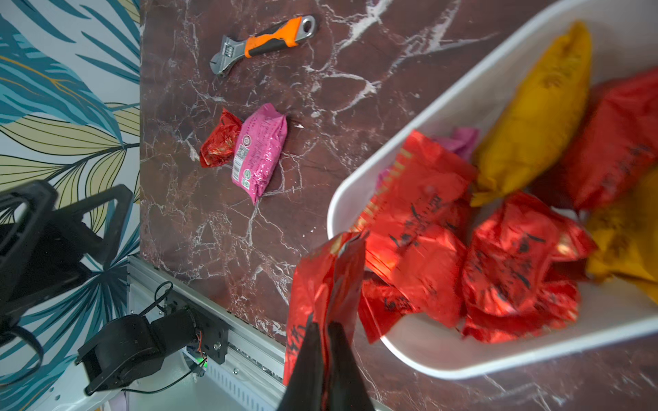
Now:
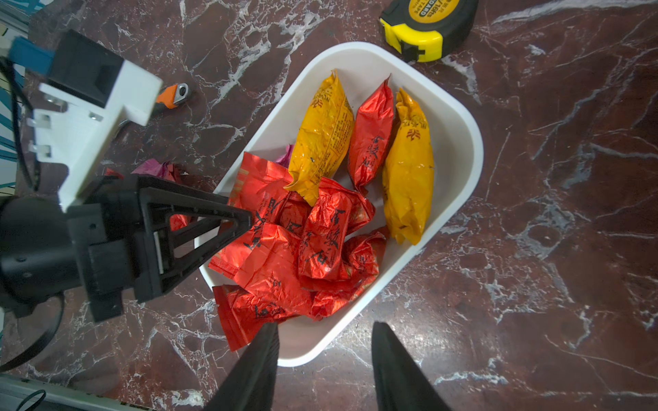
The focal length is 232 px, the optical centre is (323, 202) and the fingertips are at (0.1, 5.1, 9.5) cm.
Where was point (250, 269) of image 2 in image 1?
[405, 270]
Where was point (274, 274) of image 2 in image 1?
[433, 283]
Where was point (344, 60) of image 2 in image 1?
[602, 9]
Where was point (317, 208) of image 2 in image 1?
[492, 222]
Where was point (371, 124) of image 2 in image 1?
[628, 122]
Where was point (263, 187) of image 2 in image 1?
[428, 179]
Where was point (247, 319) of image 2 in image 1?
[378, 310]
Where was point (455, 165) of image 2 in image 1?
out of view
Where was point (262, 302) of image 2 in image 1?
[392, 296]
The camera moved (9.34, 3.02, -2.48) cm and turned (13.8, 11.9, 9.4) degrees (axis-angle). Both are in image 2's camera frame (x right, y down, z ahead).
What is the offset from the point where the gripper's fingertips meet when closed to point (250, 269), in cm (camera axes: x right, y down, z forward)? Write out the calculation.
Match in image 1: (405, 270)
Lens distortion: small
Corrected for the turn = (405, 270) rotated by (-13.8, -11.9, -9.4) degrees = (374, 319)
Shift in x = 374 − 250 = 124 px
Pixels from centre = 374 − 323 = 51 px
Depth = (focal length × move right − pixels from centre × move ahead) ÷ shift = (232 × 9.34 − 51 × (-2.48)) ÷ 124 = (2166.88 − (-126.48)) ÷ 124 = 2293.36 ÷ 124 = 18.5 cm
Right of the camera ≈ -5.8 cm
Down from the camera ≈ 5.0 cm
From the fingertips = (right, down, depth) − fingertips = (-5.8, 5.0, 18.5) − (0.1, 5.1, 9.5) = (-5.9, -0.1, 9.0) cm
Between the fingers? no
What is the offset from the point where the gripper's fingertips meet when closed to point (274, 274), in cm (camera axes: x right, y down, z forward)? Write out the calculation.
Match in image 1: (433, 283)
Lens distortion: small
Corrected for the turn = (433, 283) rotated by (-13.8, -11.9, -9.4) degrees = (403, 326)
Shift in x = 403 − 274 = 129 px
Pixels from centre = 403 − 323 = 80 px
Depth = (focal length × move right − pixels from centre × move ahead) ÷ shift = (232 × 9.34 − 80 × (-2.48)) ÷ 129 = (2166.88 − (-198.4)) ÷ 129 = 2365.28 ÷ 129 = 18.3 cm
Right of the camera ≈ -3.8 cm
Down from the camera ≈ 5.4 cm
From the fingertips = (right, down, depth) − fingertips = (-3.8, 5.4, 18.3) − (0.1, 5.1, 9.5) = (-3.9, 0.3, 8.8) cm
Between the fingers? no
